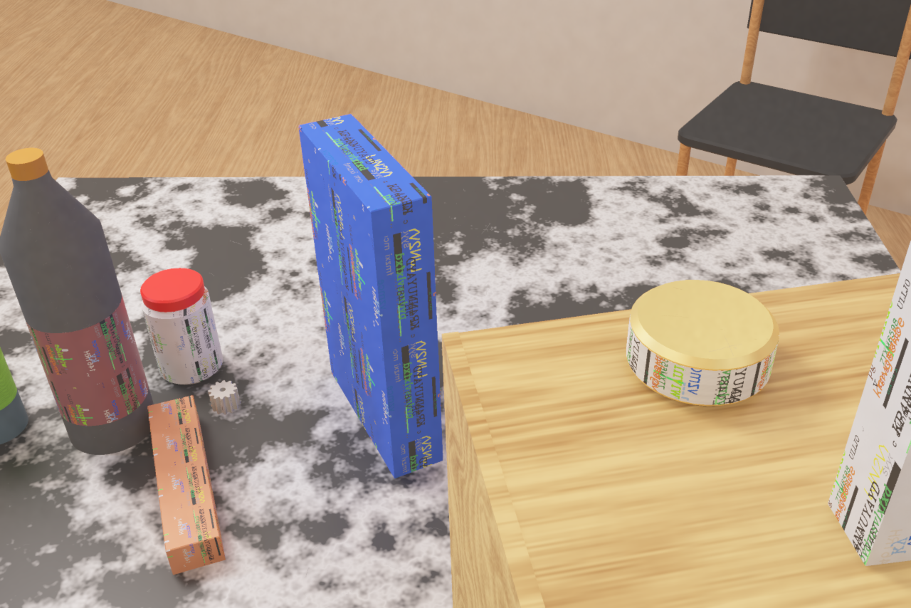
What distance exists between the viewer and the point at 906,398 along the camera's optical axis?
385 mm

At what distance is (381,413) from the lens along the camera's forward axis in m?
0.86

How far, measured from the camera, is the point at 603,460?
0.49 metres

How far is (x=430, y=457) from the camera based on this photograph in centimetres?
89.5

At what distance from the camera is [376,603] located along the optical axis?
77.4 centimetres

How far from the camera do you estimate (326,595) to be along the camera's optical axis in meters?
0.78

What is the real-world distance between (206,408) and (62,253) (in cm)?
25.2

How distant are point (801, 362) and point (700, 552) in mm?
167

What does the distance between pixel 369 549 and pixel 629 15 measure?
2.61m

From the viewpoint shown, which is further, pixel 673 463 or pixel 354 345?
pixel 354 345

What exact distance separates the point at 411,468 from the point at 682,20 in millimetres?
2451

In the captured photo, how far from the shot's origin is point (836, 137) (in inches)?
88.88

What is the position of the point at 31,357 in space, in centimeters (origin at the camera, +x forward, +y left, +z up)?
(105.4, 48.6, -6.2)

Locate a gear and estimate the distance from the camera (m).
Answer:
(224, 397), 0.959 m

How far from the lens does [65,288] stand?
809 mm

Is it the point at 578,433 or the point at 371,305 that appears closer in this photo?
the point at 578,433

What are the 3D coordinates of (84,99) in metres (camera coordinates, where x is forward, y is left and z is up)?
(3.711, 1.500, 0.827)

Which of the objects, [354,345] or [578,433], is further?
[354,345]
